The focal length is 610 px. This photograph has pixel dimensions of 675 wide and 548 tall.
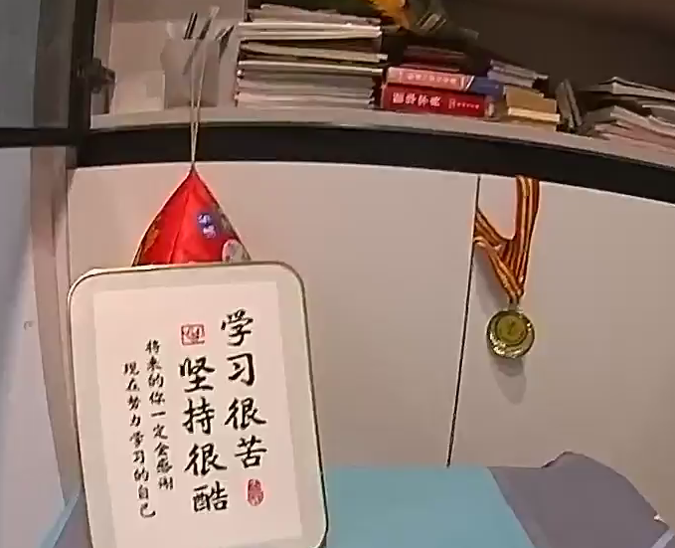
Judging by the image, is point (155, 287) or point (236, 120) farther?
point (236, 120)

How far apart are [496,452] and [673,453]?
0.297 metres

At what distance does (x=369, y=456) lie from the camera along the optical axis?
80.7 centimetres

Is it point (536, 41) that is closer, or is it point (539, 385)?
point (539, 385)

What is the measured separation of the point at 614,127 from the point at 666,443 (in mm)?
490

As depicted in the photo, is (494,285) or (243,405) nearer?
(243,405)

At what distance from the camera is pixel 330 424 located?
2.621 feet

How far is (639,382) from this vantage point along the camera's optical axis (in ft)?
2.590

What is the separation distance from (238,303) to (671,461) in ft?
2.380

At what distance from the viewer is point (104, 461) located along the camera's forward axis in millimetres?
424

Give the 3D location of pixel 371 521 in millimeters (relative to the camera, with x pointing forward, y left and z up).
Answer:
(510, -30, -219)

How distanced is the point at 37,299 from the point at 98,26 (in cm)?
38.0

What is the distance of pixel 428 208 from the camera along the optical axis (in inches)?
29.52

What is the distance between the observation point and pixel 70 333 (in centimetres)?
44.3

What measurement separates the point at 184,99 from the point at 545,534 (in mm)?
663

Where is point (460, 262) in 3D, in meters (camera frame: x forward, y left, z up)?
(0.761, -0.154, 0.018)

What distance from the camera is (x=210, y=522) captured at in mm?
436

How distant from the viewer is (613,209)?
0.747 meters

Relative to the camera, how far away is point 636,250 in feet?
2.481

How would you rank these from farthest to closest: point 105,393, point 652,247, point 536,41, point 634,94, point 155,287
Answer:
point 536,41 > point 634,94 > point 652,247 > point 155,287 > point 105,393

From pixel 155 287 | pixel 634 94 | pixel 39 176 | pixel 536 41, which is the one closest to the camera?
pixel 155 287

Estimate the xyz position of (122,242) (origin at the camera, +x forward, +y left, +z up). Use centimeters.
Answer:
(75.2, 27.3, 4.9)

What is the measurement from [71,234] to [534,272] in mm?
602
